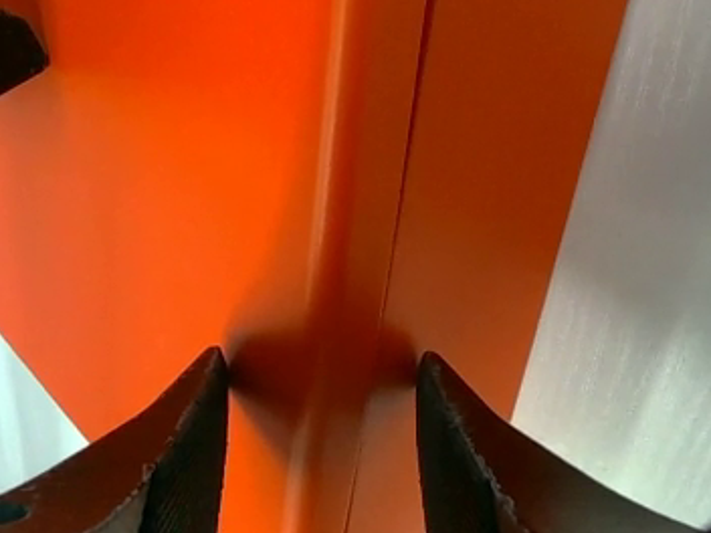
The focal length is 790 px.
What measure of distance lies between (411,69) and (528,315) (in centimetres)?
7.4

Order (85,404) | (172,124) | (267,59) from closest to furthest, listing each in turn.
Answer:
(267,59)
(172,124)
(85,404)

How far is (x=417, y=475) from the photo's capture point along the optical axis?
15.7 cm

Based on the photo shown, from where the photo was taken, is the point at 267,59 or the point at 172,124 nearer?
the point at 267,59

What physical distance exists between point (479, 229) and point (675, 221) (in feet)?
0.122

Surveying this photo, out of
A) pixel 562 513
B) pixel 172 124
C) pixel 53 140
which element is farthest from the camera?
pixel 53 140

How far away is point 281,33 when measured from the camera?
0.110 meters

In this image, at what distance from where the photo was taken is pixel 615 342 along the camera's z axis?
0.158 m

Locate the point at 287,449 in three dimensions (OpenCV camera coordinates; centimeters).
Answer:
(-1.1, 3.0, 13.1)

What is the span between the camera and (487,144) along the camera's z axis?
0.416 ft

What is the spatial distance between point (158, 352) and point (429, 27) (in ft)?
0.298

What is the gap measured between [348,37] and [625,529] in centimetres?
6.6

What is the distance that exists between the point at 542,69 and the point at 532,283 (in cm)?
4.7

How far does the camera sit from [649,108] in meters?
0.142

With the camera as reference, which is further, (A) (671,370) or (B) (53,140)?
(B) (53,140)

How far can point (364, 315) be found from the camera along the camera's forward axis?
12.2 cm

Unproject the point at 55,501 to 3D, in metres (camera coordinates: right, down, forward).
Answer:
(-0.032, 0.025, 0.083)

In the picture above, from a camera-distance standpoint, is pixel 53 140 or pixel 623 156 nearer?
pixel 623 156

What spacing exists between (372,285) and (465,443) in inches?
1.13

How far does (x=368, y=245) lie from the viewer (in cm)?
11.6

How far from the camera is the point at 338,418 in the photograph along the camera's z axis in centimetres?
12.8

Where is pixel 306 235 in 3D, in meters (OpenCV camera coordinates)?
(-0.007, -0.004, 0.115)

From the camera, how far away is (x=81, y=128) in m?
0.169
